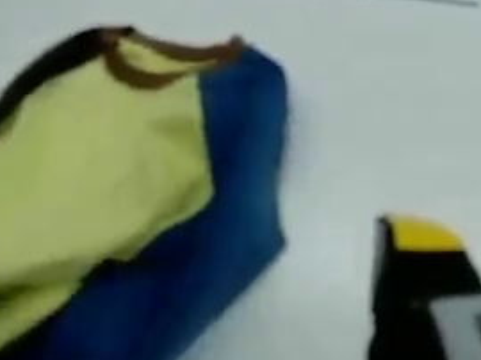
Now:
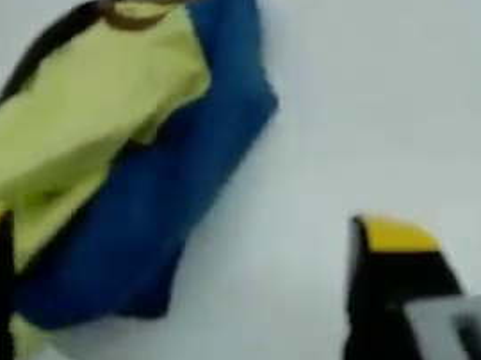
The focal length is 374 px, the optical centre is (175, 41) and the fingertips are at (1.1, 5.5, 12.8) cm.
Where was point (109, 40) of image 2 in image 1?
[106, 89]
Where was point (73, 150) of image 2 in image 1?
[44, 249]
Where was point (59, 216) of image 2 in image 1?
[29, 319]
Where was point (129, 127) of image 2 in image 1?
[106, 244]
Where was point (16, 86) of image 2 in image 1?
out of view
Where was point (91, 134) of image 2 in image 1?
[65, 234]
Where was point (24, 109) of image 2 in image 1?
out of view
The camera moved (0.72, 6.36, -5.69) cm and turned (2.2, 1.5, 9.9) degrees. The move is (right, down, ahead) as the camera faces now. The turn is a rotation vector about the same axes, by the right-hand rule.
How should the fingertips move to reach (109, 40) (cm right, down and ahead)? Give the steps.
In image 1: (106, 89)
Lens distortion: small
With the camera's turn undone = (106, 89) rotated by (-2.2, -1.5, -9.9) degrees = (106, 116)
Shift in y = 116 - 40 = 76 px
Pixels from centre = 116 - 41 = 75 px
Depth = (focal length · move down - pixels from centre · move ahead) / shift = (374 · 6.36 - 75 · (-5.69)) / 76 = (2378.64 - (-426.75)) / 76 = 2805.39 / 76 = 36.9 cm
Right of the camera = (x - centre x) · depth / focal length = (109 - 175) · 36.9 / 374 = -6.5 cm
Down from the camera = (y - centre y) · depth / focal length = (40 - 41) · 36.9 / 374 = -0.1 cm
Offset = (right, down, depth) - fingertips = (-6.5, -0.1, 36.9) - (1.1, 5.5, 12.8) = (-7.6, -5.6, 24.1) cm
Between the fingers? no
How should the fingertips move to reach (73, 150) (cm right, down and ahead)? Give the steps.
In image 1: (44, 249)
Lens distortion: too large to triangulate
Estimated depth ≈ 20.6 cm
Right of the camera ≈ -5.9 cm
Down from the camera ≈ 6.4 cm
Offset = (right, down, depth) - fingertips = (-5.9, 6.4, 20.6) - (1.1, 5.5, 12.8) = (-7.0, 0.9, 7.8) cm
Between the fingers? no
